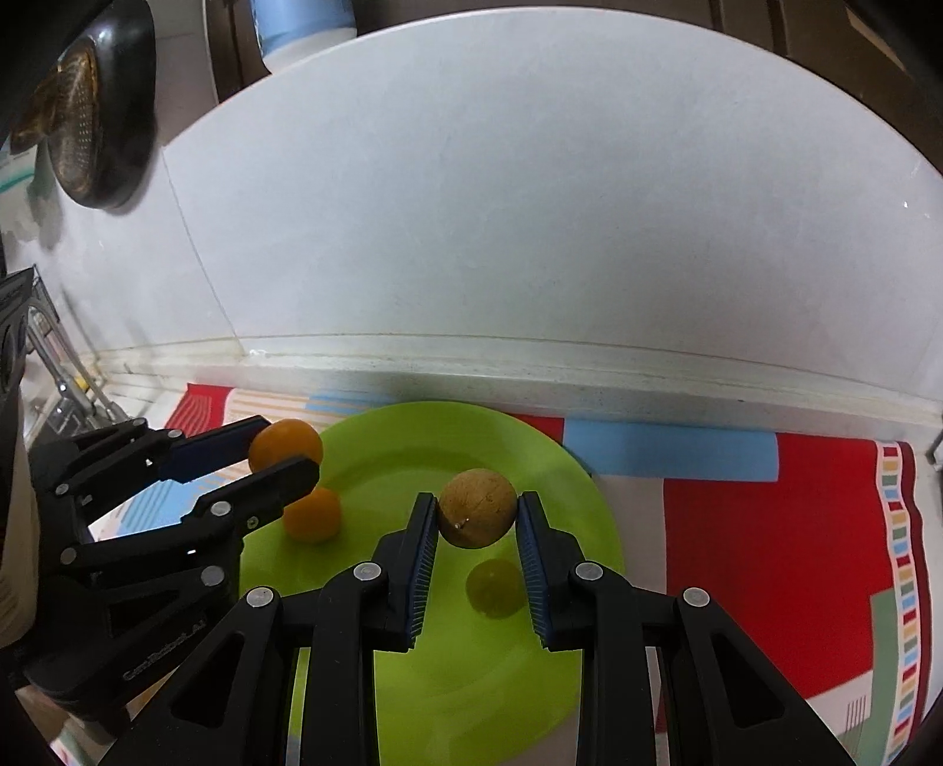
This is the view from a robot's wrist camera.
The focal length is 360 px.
- What's the distance from my viewpoint to the small green lime located at column 494, row 588?
a) 155 mm b) 86 mm
- a
- How far is the brown round fruit located at column 476, row 516 from where the picture was taken?
a) 58 mm b) 100 mm
- b
- How wide is the brown round fruit located at column 476, row 516 from the gripper's point of view?
- 24 mm
- Give the 3D distance separating the brown round fruit located at column 476, row 516 and the colourful mat located at column 767, row 560.
a) 102 mm b) 342 mm c) 187 mm d) 56 mm
- c
- Give me the direct distance from the green plate located at column 472, row 678 to the small green lime located at column 494, row 588.
a) 32 mm b) 47 mm
- b
